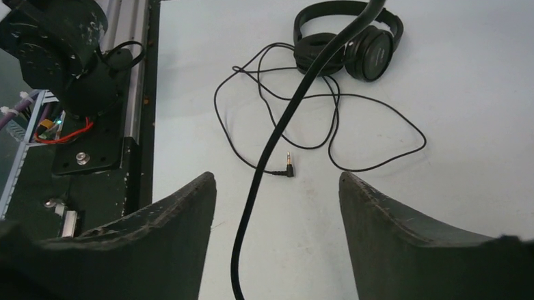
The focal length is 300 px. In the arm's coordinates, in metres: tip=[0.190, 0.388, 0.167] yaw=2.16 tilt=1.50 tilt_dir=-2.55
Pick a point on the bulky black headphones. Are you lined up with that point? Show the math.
Bulky black headphones: at (364, 55)
Spot straight below the gripper: (277, 259)
Gap right in the picture ≈ 0.108 m
Gap up in the picture ≈ 0.225 m
Picture right, in the arm's axes = (cos(yaw), sin(yaw)) = (cos(2.16), sin(2.16)) = (-0.556, 0.831)
Picture up, in the arm's axes = (-sin(yaw), cos(yaw)) = (-0.831, -0.556)
Move = gap right × picture right + gap up × picture up = 0.108 × (-0.556, 0.831) + 0.225 × (-0.831, -0.556) = (-0.247, -0.035) m
New position = tip + move = (0.190, 0.388) + (-0.247, -0.035) = (-0.057, 0.353) m
Length of the move = √((-0.247)² + (-0.035)²) = 0.249 m
Lined up (within 0.02 m)? 0.249 ≥ 0.02, so no
